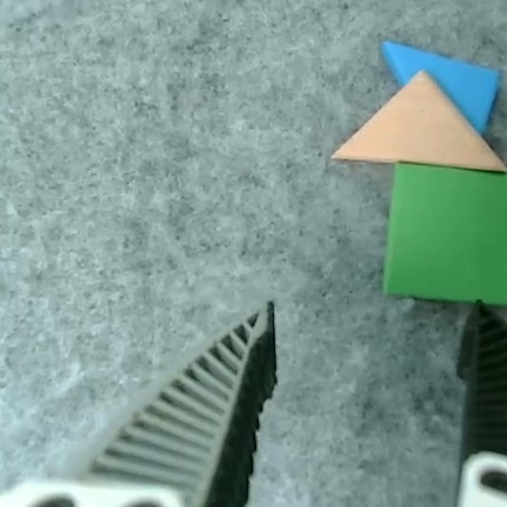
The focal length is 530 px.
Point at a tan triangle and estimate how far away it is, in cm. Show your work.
Location: (419, 127)
Endpoints: (420, 162), (427, 73)
Span in the image = sqrt((427 - 420)**2 + (162 - 73)**2) = 89 px
Actual span ~ 2.1 cm
Depth = focal length * actual span / span in the image = 530 * 2.1 / 89 = 12.5 cm
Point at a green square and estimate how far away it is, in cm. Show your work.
Location: (456, 219)
Endpoints: (450, 300), (462, 170)
Span in the image = sqrt((462 - 450)**2 + (300 - 170)**2) = 131 px
Actual span ~ 3.1 cm
Depth = focal length * actual span / span in the image = 530 * 3.1 / 131 = 12.5 cm
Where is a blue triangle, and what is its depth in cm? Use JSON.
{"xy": [468, 84], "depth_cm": 13.4}
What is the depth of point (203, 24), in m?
0.15
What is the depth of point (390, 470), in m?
0.14
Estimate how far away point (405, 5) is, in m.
0.14
